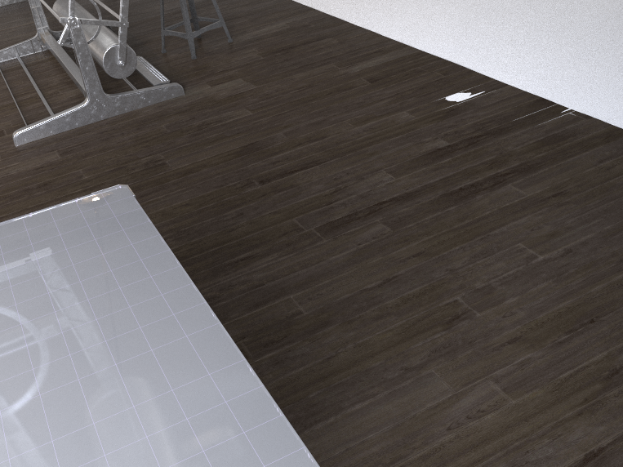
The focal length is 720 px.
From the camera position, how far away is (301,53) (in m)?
4.51

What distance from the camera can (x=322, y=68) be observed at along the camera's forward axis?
4237 mm

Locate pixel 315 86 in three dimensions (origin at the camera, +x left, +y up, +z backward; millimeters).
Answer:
(-22, 823, -4014)

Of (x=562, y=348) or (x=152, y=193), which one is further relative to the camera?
(x=152, y=193)

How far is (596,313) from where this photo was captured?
2182 millimetres

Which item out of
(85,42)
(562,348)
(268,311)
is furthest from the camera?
(85,42)

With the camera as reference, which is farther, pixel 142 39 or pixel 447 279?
pixel 142 39

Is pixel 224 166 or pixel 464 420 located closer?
pixel 464 420

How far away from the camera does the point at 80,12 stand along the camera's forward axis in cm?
469

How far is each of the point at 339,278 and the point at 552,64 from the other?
207 cm

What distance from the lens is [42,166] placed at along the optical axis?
3592 millimetres

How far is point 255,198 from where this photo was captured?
3025mm

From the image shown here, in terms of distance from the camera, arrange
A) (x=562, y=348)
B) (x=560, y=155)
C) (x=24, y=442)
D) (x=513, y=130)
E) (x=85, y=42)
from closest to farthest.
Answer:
(x=24, y=442) → (x=562, y=348) → (x=560, y=155) → (x=513, y=130) → (x=85, y=42)

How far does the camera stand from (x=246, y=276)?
2.56 meters

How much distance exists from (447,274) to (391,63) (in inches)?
81.1

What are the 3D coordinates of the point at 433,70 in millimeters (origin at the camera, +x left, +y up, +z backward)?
(-668, 896, -3971)

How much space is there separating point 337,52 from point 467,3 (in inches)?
44.4

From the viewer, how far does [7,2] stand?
22.5 feet

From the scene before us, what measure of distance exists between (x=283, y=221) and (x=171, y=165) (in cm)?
84

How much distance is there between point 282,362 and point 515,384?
2.19 feet

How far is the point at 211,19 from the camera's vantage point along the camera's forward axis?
4890 mm

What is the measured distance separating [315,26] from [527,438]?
3701 millimetres

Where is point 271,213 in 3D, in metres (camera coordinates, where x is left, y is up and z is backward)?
(0.16, 0.08, -2.91)
